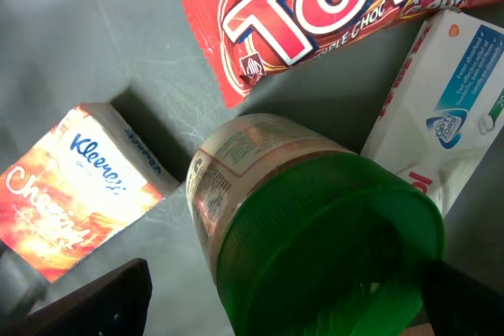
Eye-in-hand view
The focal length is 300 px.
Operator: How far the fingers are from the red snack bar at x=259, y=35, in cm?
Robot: Around 8.9 centimetres, I'd say.
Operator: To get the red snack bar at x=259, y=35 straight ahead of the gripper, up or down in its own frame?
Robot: Shift up.
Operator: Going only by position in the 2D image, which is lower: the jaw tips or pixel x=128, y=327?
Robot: In the 2D image, pixel x=128, y=327 appears lower than the jaw tips.
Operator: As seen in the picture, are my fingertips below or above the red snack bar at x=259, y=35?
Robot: The fingertips appear below the red snack bar at x=259, y=35 in the picture.
